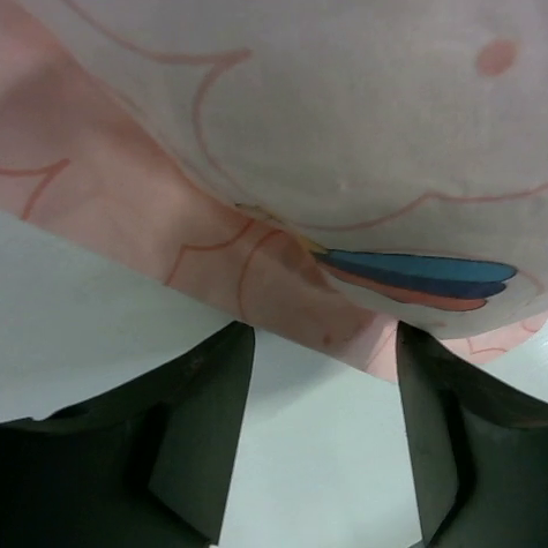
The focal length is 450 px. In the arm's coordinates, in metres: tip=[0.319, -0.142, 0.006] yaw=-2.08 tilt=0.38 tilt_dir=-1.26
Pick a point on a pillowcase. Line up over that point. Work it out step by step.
Pillowcase: pixel (372, 144)
Where the gripper would land: (322, 326)
Offset right in the image ~ -0.003 m
Offset up in the image ~ 0.080 m
Image right, in the arm's axes = (cos(yaw), sin(yaw)) = (cos(-2.08), sin(-2.08)) = (-0.487, -0.873)
Image up, in the arm's axes = (-sin(yaw), cos(yaw)) = (0.873, -0.487)
Move = offset right * image right + offset up * image up = -0.003 * (-0.487, -0.873) + 0.080 * (0.873, -0.487) = (0.071, -0.036) m
Goal = tip + move = (0.319, -0.142) + (0.071, -0.036) = (0.390, -0.178) m
Distance to move = sqrt(0.071**2 + (-0.036)**2) = 0.080 m
Lined up already (within 0.02 m)? 0.080 >= 0.02, so no
